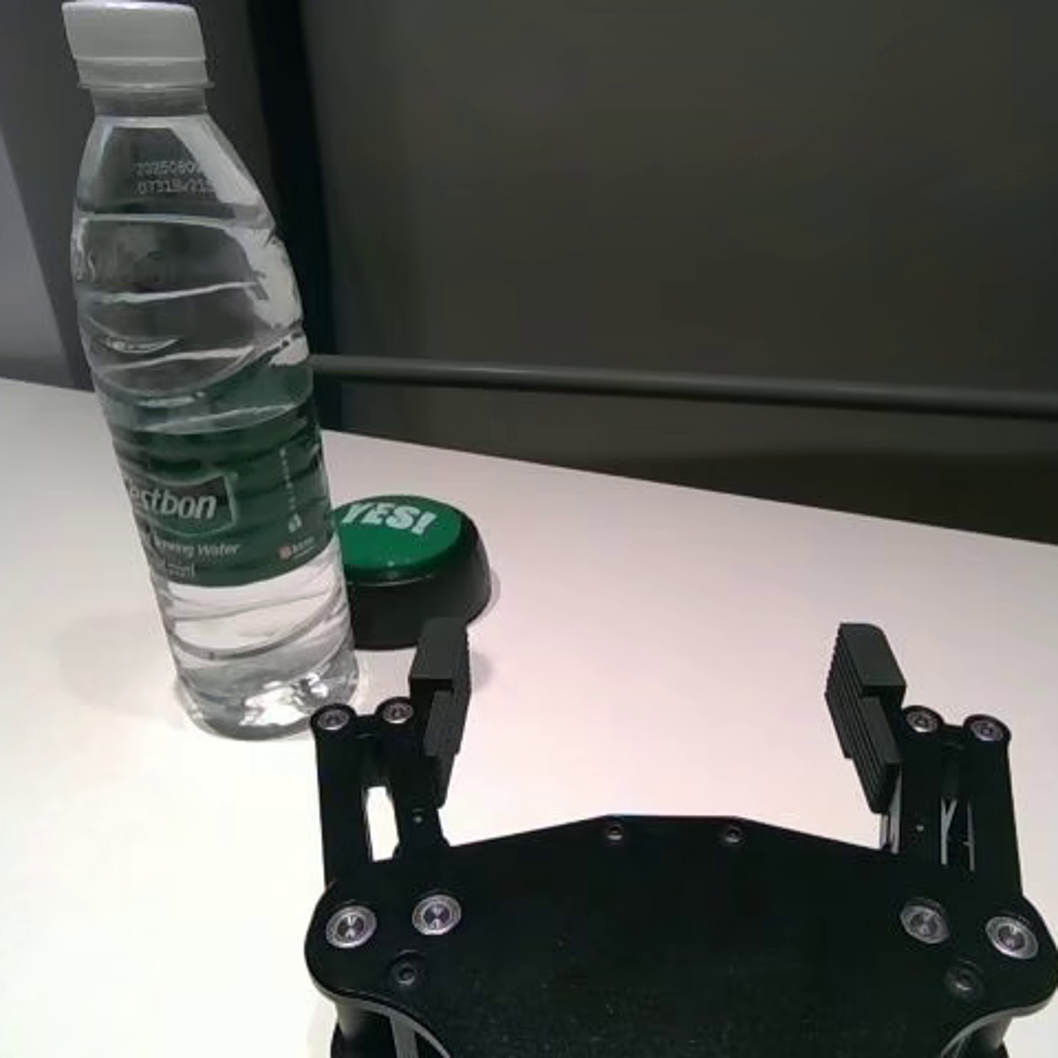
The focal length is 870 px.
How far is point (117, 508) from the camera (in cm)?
47.7
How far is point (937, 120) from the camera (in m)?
0.793
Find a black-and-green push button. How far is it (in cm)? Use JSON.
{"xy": [415, 552], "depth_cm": 37.1}
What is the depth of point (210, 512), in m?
0.265
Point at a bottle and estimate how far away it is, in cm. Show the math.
Location: (184, 281)
Opposite edges: (93, 382), (304, 347)
Apparent size = sqrt((304 - 93)^2 + (382 - 347)^2) = 214 px
Actual size ≈ 6.0 cm
Distance = focal length * actual size / apparent size = 870 * 6.0 / 214 = 24.4 cm
